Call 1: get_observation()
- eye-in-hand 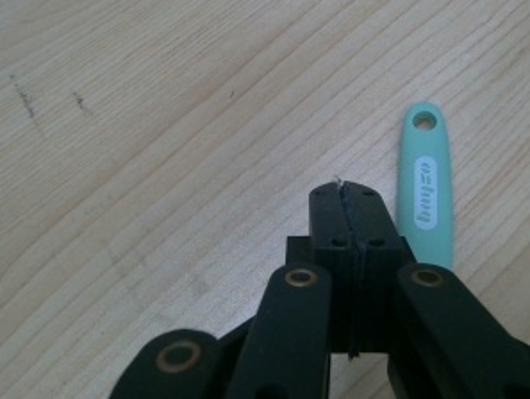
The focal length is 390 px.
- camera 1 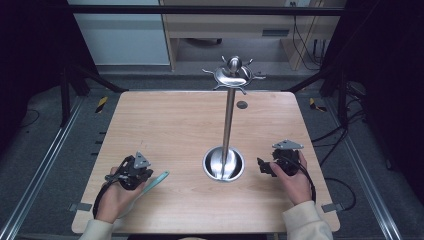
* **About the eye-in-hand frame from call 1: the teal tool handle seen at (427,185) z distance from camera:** 12.2cm
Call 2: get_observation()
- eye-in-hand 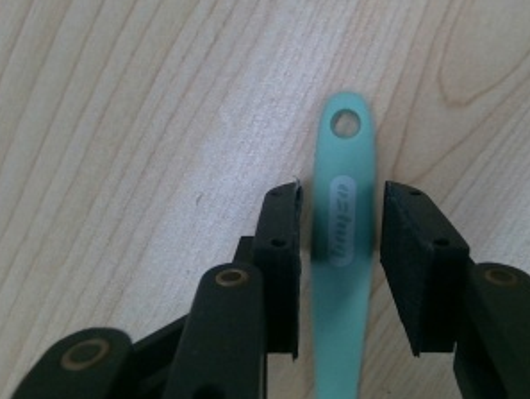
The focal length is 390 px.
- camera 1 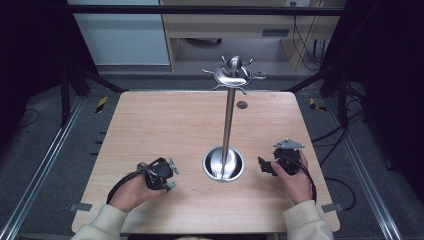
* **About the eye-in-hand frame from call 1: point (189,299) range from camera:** 13.9cm
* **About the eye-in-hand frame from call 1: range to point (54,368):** 14.4cm
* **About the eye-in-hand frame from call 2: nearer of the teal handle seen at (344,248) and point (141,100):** the teal handle seen at (344,248)
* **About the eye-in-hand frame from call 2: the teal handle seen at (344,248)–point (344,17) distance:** 6.3cm
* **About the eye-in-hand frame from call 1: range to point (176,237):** 14.7cm
